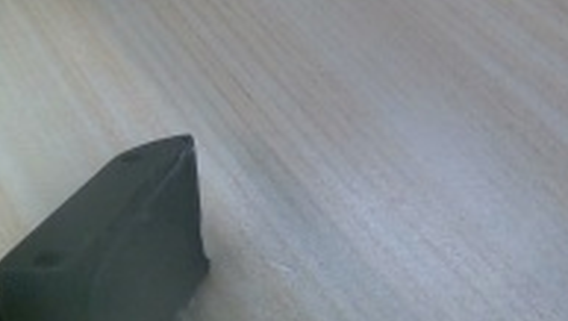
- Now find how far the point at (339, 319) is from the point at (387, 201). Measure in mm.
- 21 millimeters
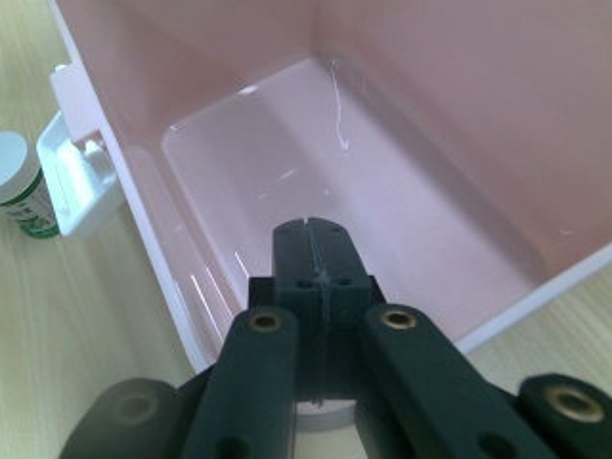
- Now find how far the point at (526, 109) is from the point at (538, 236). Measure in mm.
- 62 millimeters
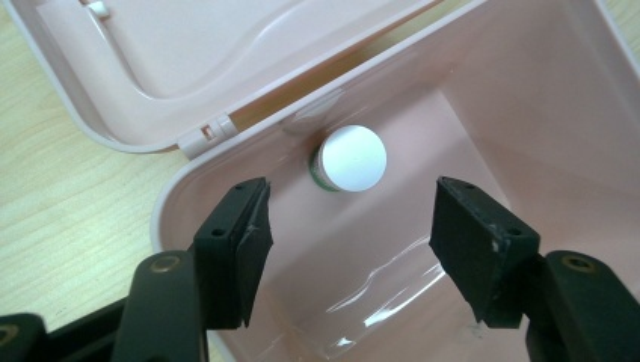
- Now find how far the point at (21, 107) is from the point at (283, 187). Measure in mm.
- 180 millimeters
